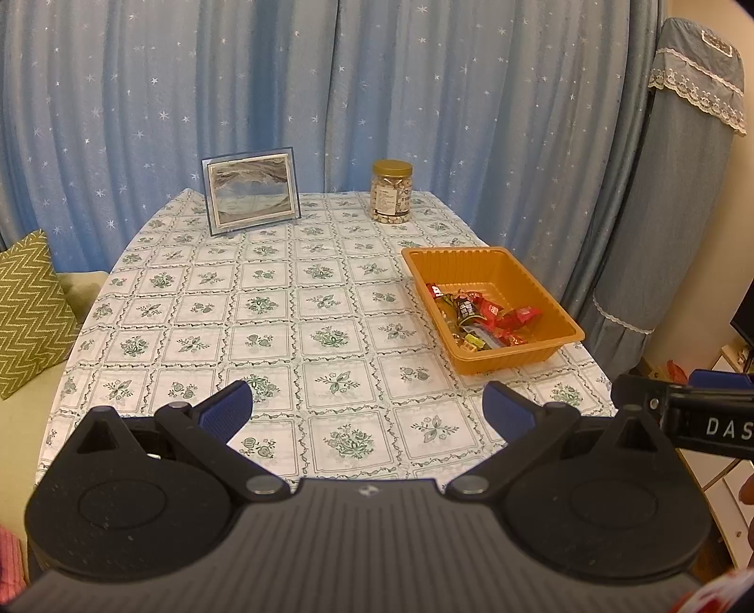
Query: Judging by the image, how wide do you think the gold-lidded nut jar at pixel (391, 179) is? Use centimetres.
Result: 9.6 cm
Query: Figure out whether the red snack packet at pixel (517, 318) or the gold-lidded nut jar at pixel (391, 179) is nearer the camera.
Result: The red snack packet
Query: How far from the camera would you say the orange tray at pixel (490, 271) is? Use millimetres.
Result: 649 mm
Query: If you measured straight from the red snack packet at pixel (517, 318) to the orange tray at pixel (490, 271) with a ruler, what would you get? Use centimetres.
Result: 16.8 cm
